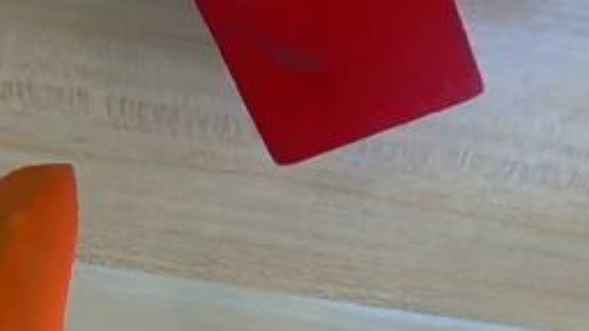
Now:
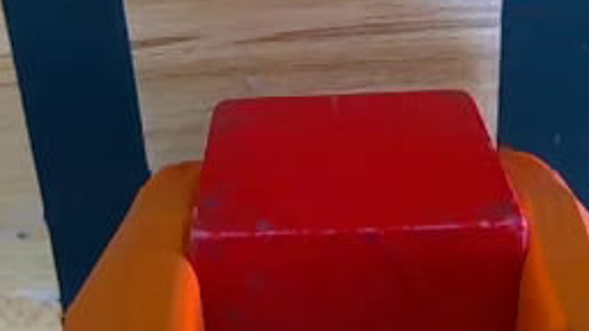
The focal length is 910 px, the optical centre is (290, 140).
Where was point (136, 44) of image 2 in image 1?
out of view
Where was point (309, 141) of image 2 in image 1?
out of view
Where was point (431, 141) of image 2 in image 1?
out of view
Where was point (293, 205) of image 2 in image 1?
out of view
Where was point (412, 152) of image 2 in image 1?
out of view
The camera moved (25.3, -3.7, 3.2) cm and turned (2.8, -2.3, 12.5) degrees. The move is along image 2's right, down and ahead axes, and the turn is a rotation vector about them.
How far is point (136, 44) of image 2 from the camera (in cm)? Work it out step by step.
Same point in image 1: out of view, so can't triangulate
Depth by eye ≈ 15.2 cm
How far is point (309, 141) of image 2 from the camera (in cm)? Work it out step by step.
Same point in image 1: out of view, so can't triangulate
Depth by eye ≈ 12.9 cm
